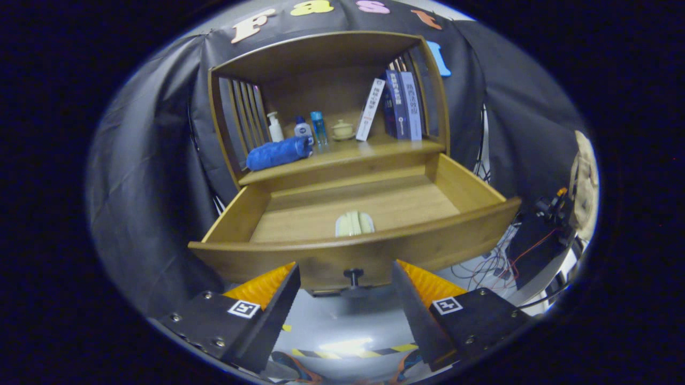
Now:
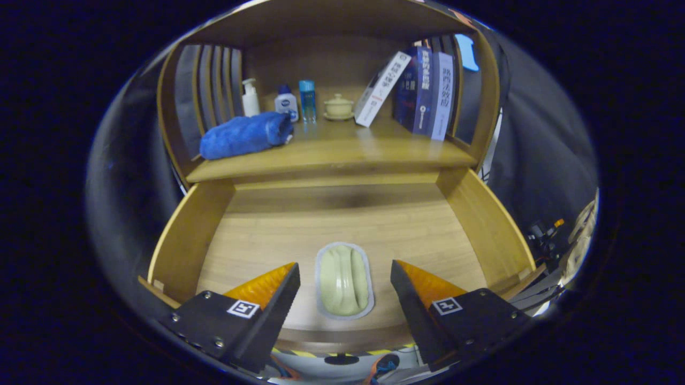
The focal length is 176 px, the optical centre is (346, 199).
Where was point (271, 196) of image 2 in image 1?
[300, 196]
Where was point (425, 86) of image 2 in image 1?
[398, 102]
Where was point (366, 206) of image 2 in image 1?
[371, 194]
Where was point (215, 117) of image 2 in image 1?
[253, 142]
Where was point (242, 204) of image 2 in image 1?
[278, 205]
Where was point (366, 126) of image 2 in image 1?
[363, 140]
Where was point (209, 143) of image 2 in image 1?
[255, 158]
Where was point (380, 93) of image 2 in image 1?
[368, 114]
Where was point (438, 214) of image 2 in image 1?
[426, 192]
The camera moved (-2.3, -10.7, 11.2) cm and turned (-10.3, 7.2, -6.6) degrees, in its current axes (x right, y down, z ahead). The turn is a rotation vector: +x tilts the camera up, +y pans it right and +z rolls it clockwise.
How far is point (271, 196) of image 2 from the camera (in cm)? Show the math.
Same point in image 1: (300, 196)
Lens distortion: small
With the camera's turn undone = (300, 196) rotated by (10.3, -7.2, 6.6) degrees = (277, 156)
Parallax in y = 156 - 196 = -40 px
Pixels from centre = 156 - 199 = -43 px
Depth = (focal length * move down - pixels from centre * move ahead) / parallax = (176 * (-10.7) - (-43) * 11.2) / (-40) = (-1883.2 - (-481.6)) / (-40) = -1401.6 / (-40) = 35.0 cm
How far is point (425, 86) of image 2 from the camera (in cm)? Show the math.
Same point in image 1: (398, 102)
Lens distortion: too large to triangulate
Depth by eye: about 26.3 cm
